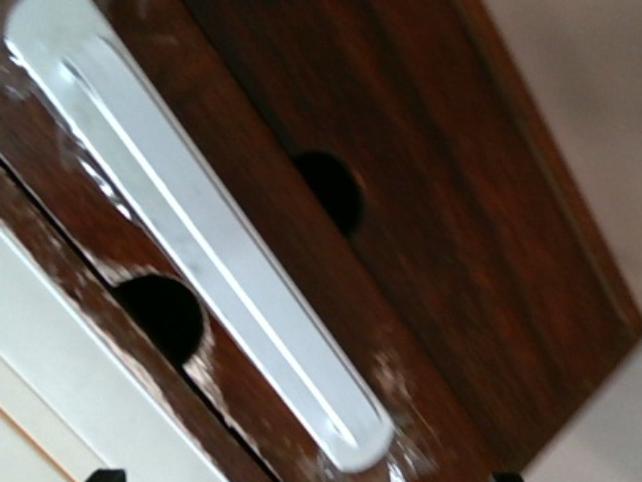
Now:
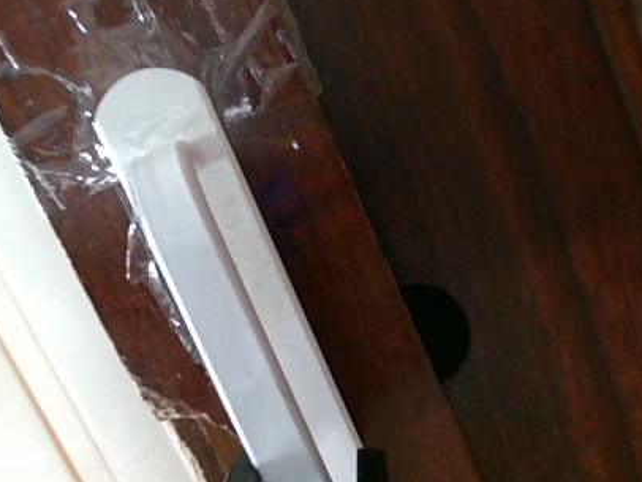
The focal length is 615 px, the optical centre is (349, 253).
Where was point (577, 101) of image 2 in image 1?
out of view
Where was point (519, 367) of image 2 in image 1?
[408, 210]
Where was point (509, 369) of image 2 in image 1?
[401, 213]
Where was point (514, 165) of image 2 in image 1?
[365, 33]
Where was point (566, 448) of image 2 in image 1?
[458, 271]
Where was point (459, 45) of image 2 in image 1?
out of view
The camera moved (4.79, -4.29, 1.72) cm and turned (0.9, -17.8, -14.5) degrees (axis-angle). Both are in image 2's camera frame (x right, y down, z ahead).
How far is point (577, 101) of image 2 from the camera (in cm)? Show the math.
Same point in image 1: out of view, so can't triangulate
Depth ≈ 23.0 cm
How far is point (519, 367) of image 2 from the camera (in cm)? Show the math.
Same point in image 1: (408, 210)
Lens distortion: small
With the camera's turn undone = (408, 210) rotated by (-0.9, 17.8, 14.5) degrees = (620, 260)
Parallax in y = 260 - 367 = -107 px
Pixels from centre = 260 - 253 = 7 px
Depth = (focal length * move down - pixels from centre * move ahead) / parallax = (615 * (-4.29) - 7 * 1.72) / (-107) = (-2638.35 - 12.04) / (-107) = -2650.39 / (-107) = 24.8 cm
